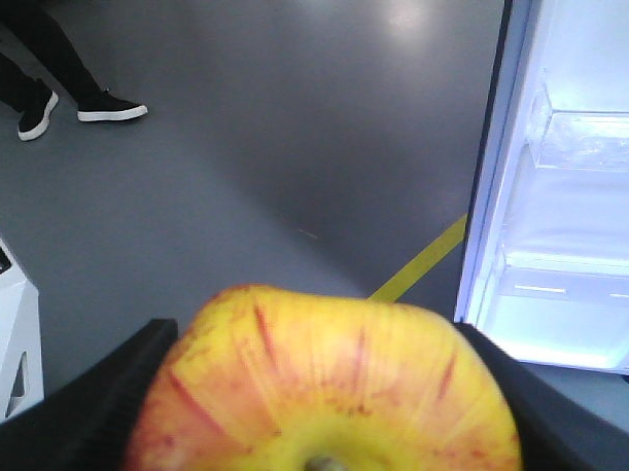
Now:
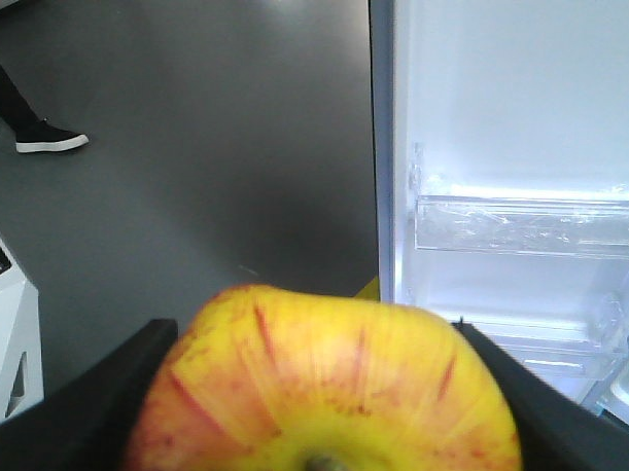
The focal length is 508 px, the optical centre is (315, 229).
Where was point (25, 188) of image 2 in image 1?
[88, 154]
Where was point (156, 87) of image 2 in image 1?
[209, 64]
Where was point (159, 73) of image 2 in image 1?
[210, 51]
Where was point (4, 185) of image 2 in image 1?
[68, 151]
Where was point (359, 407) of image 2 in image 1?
moved
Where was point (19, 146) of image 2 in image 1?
[80, 115]
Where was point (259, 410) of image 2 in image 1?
moved
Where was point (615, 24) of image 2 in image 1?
out of view
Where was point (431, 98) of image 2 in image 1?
[566, 24]
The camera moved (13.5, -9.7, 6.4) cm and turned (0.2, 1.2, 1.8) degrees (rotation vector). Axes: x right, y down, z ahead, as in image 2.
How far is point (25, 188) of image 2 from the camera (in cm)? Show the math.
Match in image 1: (88, 154)
Lens distortion: small
With the camera's turn undone = (88, 154) rotated by (-0.2, -1.2, -1.8) degrees = (73, 162)
Parallax in x = 73 - 25 = 48 px
Pixels from centre = 73 - 315 = -242 px
Depth = (focal length * move right - pixels from centre * move ahead) / parallax = (508 * 13.5 - (-242) * 6.4) / 48 = (6858 - (-1548.8)) / 48 = 8406.8 / 48 = 175.1 cm
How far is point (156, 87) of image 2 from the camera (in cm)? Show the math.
Match in image 1: (209, 64)
Lens distortion: small
With the camera's turn undone = (209, 64) rotated by (-0.2, -1.2, -1.8) degrees = (193, 69)
Parallax in x = 193 - 156 = 37 px
Pixels from centre = 193 - 315 = -122 px
Depth = (focal length * move right - pixels from centre * move ahead) / parallax = (508 * 13.5 - (-122) * 6.4) / 37 = (6858 - (-780.8)) / 37 = 7638.8 / 37 = 206.5 cm
